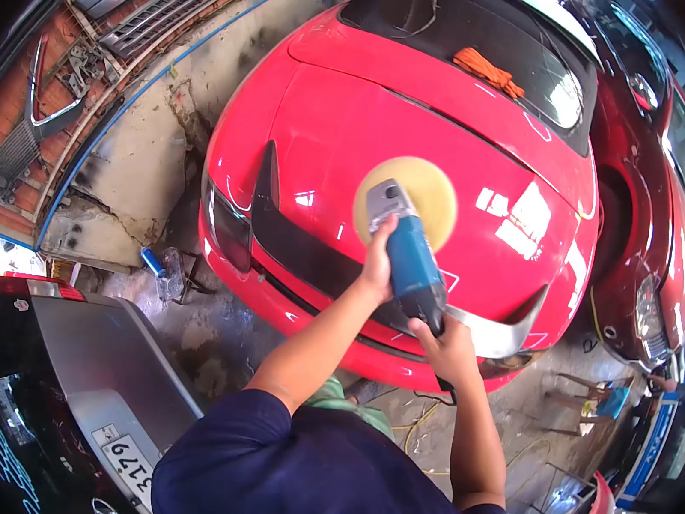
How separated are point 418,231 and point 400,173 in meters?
0.155

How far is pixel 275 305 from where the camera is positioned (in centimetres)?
78.6

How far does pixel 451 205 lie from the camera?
1.626 feet

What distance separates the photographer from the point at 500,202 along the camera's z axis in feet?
1.809

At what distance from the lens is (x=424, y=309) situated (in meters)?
0.398

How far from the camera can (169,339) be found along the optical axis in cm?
138.3

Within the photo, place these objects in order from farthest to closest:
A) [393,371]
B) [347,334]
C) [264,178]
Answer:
[393,371] > [264,178] > [347,334]

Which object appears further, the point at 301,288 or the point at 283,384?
the point at 301,288

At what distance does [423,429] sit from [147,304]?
6.385 ft

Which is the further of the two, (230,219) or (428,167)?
(230,219)

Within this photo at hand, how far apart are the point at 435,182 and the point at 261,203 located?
16.24 inches

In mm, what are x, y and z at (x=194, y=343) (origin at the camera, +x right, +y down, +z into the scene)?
(-916, 527, 1380)

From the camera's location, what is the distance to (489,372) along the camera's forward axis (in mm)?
767

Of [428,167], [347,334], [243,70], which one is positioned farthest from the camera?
[243,70]

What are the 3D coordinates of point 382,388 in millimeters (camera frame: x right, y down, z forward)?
(224, 727, 1324)

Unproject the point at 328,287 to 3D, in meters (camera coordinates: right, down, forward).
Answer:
(-0.033, 0.073, 0.621)

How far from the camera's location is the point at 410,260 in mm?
411

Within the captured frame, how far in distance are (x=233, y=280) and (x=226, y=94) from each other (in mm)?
1329

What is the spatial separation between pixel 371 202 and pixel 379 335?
0.481 metres

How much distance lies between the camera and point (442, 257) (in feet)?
2.727

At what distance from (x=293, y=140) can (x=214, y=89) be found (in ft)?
2.358

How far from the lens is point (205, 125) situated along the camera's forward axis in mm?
1412

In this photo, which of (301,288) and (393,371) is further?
(393,371)
